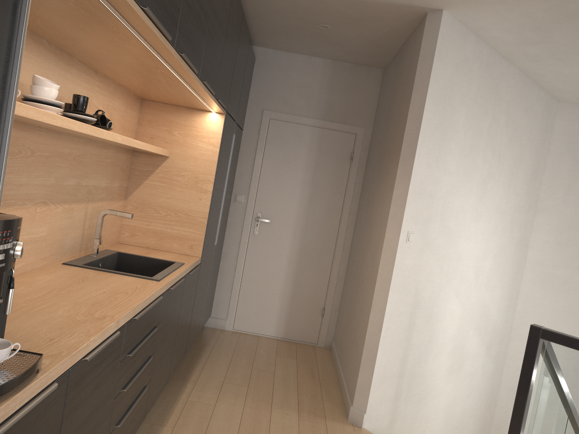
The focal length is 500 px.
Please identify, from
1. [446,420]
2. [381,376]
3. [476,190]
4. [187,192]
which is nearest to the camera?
[381,376]

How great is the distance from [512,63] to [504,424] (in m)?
3.38

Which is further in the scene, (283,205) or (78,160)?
(283,205)

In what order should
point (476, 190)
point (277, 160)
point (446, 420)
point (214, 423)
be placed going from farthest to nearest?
point (277, 160) > point (446, 420) > point (476, 190) > point (214, 423)

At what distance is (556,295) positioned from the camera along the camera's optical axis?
481 cm

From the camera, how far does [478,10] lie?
3.03m

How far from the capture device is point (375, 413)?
10.9 ft

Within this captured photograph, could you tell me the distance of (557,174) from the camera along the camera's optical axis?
474cm

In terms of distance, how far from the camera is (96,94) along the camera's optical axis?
108 inches

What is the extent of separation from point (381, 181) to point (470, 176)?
650 millimetres

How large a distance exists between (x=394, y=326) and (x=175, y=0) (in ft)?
7.84

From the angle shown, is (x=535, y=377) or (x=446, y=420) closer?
(x=535, y=377)

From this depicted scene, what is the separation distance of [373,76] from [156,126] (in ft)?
7.20

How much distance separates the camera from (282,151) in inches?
187

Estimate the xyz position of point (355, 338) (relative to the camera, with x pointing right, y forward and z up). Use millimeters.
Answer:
(483, 3642, -885)

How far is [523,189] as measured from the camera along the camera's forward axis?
446cm

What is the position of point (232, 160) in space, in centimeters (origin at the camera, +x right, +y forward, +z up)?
(-49, 431, 49)

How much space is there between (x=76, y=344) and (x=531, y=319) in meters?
4.47

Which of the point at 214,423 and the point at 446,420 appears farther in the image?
the point at 446,420

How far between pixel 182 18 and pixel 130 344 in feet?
4.41

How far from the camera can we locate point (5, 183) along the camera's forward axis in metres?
2.02

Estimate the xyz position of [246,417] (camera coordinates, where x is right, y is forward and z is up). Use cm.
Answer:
(-26, 310, -124)

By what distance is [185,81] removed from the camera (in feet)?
8.20
